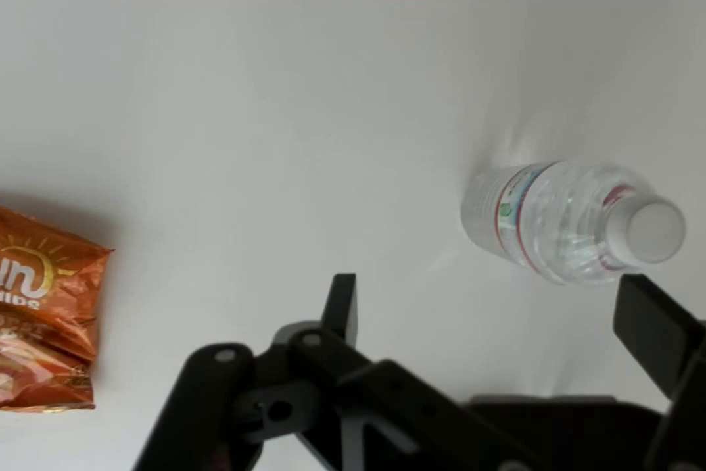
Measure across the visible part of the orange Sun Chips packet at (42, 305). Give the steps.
Physical size ≈ 13.1 cm
Endpoints: (42, 223), (42, 411)
Size in the image = 411 − 223 = 188 px
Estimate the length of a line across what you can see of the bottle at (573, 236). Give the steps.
Physical size ≈ 5.7 cm
Endpoints: (573, 161), (573, 283)
Size in the image = 283 − 161 = 122 px
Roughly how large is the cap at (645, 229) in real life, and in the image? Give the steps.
Physical size ≈ 2.6 cm
Endpoints: (645, 195), (645, 266)
Size in the image = 266 − 195 = 71 px
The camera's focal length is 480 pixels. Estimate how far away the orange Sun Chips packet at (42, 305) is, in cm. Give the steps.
Distance = focal length × physical size ÷ size in the image = 480 × 13.1 ÷ 188 = 33.4 cm
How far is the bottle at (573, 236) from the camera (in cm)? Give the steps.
Distance = focal length × physical size ÷ size in the image = 480 × 5.7 ÷ 122 = 22.4 cm
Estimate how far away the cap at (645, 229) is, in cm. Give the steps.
Distance = focal length × physical size ÷ size in the image = 480 × 2.6 ÷ 71 = 17.6 cm
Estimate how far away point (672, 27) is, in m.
0.372
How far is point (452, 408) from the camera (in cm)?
8.5
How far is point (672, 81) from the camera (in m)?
0.377
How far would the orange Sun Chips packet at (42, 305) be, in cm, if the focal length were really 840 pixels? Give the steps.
Distance = focal length × physical size ÷ size in the image = 840 × 13.1 ÷ 188 = 58.5 cm
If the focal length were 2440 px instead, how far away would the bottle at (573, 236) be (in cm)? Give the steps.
Distance = focal length × physical size ÷ size in the image = 2440 × 5.7 ÷ 122 = 114.0 cm
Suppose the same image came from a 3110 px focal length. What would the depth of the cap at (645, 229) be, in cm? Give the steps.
Distance = focal length × physical size ÷ size in the image = 3110 × 2.6 ÷ 71 = 113.9 cm
